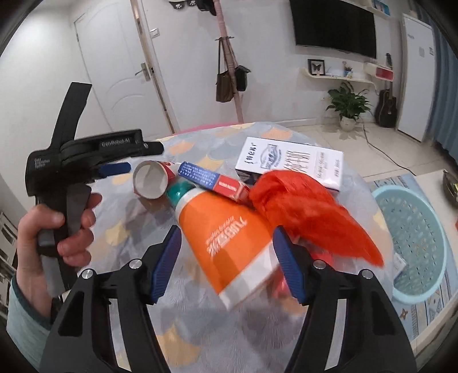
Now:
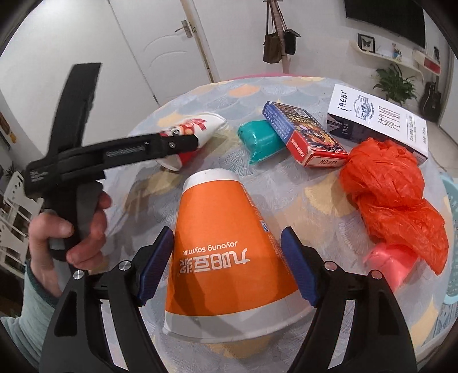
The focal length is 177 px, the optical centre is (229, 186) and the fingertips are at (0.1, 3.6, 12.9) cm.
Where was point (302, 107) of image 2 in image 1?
[226, 160]
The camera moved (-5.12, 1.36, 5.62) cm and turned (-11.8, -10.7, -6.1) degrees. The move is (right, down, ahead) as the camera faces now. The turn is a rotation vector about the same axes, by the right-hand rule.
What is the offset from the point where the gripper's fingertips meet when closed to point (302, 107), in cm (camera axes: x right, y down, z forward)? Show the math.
Same point in image 1: (226, 160)
Lens distortion: too large to triangulate
Estimated depth ≈ 22.4 cm
Right of the camera ≈ 10.8 cm
Down from the camera ≈ -11.6 cm
Offset = (right, down, depth) - fingertips = (10.8, -11.6, 22.4) - (0.1, 3.6, 12.9) = (10.7, -15.2, 9.5) cm
If I closed now, would that point be between the fingertips? no
